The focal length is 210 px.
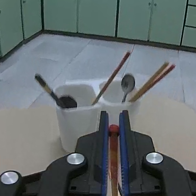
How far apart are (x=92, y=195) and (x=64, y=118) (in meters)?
0.282

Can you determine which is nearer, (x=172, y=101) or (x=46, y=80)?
(x=172, y=101)

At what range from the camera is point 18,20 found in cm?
198.7

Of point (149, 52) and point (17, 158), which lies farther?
point (149, 52)

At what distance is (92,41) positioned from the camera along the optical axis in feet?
7.740

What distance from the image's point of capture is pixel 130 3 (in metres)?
2.072

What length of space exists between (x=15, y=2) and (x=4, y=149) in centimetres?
186.9

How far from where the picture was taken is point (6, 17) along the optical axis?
1766 millimetres

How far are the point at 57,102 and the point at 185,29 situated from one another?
2.121 m

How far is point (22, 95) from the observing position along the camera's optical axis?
1445 mm

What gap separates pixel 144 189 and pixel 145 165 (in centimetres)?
1.0

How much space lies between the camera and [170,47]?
2.218 metres

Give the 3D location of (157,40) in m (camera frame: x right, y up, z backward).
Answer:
(0.659, 0.622, -2.219)

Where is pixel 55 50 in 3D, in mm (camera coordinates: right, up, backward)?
(-435, 474, -2116)

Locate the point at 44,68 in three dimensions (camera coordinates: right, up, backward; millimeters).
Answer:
(-455, 241, -1780)

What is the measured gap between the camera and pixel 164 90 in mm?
1549

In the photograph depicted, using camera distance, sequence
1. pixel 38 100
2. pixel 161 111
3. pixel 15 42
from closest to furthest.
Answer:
pixel 161 111 < pixel 38 100 < pixel 15 42

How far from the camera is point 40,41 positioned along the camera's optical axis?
2308 millimetres

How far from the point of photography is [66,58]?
6.451ft

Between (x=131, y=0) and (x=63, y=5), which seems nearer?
(x=131, y=0)

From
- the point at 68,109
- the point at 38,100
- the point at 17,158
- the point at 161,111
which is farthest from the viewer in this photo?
the point at 38,100

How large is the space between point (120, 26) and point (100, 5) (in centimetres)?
32.8

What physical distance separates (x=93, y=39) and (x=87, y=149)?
7.935 feet
